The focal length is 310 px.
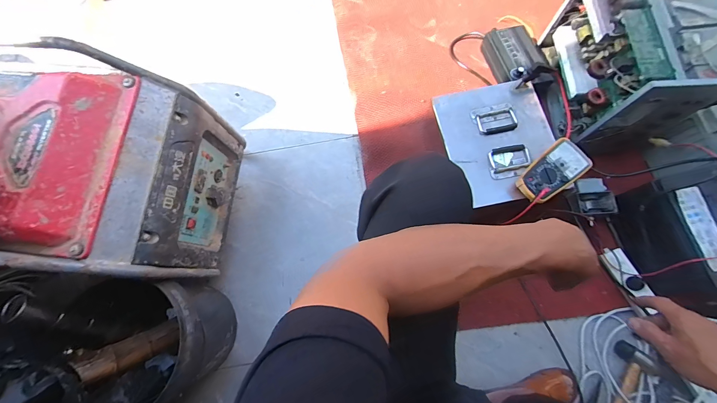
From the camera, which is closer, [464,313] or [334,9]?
[464,313]

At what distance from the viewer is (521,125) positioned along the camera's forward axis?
789 millimetres

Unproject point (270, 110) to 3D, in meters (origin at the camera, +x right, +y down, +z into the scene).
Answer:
(-0.293, -0.301, 1.028)

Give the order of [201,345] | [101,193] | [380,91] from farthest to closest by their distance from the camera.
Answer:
1. [380,91]
2. [201,345]
3. [101,193]

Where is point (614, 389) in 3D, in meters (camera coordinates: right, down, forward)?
(0.619, 0.454, 0.751)

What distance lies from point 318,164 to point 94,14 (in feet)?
3.60

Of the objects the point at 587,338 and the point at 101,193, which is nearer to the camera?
the point at 101,193

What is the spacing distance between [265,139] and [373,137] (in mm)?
347

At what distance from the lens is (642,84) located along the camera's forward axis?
2.316 ft

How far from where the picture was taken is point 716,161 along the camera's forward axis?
2.332 feet

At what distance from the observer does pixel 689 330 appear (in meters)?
0.40

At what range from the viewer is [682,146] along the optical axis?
781 millimetres

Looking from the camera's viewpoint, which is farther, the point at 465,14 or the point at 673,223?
the point at 465,14

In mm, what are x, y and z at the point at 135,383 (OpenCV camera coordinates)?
(-442, 360, 615)

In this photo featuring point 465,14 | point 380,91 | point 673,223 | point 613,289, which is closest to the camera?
point 673,223

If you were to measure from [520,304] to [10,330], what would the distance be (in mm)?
1099

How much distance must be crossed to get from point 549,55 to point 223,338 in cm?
128.6

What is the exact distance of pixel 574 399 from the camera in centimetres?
74.7

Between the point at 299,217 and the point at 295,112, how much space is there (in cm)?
36.3

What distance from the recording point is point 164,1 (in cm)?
124.2

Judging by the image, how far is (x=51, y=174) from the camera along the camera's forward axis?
0.51m

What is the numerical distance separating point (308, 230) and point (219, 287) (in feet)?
0.93

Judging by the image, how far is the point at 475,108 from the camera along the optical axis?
2.626ft
